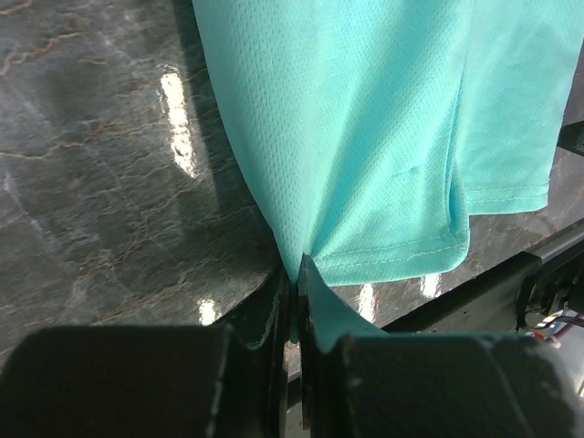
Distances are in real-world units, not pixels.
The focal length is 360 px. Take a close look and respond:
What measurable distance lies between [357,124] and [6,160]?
0.11 meters

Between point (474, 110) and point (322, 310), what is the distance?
0.454ft

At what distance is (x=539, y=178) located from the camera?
0.20 m

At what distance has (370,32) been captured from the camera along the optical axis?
128 millimetres

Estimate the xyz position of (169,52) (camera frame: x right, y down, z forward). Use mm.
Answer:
(-36, -47, 100)

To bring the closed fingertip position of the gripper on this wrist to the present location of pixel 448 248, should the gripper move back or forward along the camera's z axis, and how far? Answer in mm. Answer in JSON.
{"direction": "forward", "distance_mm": 29}

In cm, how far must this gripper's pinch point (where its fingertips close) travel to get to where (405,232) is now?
5.6

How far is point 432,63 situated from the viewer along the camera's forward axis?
137mm

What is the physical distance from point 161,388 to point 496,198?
212 millimetres

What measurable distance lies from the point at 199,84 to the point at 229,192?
0.04 meters

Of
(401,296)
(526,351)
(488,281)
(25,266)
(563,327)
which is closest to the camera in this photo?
(526,351)

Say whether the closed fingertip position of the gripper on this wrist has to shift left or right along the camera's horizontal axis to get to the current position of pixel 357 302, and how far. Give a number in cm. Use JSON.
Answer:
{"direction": "right", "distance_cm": 3.4}

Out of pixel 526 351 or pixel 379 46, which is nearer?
pixel 526 351

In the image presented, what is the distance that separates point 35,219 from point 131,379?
88 millimetres

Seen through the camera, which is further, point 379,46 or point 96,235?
point 379,46

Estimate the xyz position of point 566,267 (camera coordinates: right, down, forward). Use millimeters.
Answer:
(264, 46, 347)

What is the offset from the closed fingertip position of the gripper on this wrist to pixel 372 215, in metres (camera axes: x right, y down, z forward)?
(0.034, -0.021, 0.005)

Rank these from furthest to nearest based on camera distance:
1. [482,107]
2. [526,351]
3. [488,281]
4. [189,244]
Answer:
[488,281] > [482,107] > [189,244] > [526,351]

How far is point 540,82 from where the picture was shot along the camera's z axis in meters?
0.18

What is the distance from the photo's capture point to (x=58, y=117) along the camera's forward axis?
91mm

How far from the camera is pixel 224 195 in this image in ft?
0.41

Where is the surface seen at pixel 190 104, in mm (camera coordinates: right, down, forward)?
(-32, -35, 108)

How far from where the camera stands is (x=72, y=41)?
0.09m

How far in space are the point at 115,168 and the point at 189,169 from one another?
0.02 metres

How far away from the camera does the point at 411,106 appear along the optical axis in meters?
0.14

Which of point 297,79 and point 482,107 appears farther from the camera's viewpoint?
point 482,107

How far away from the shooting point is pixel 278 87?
109 mm
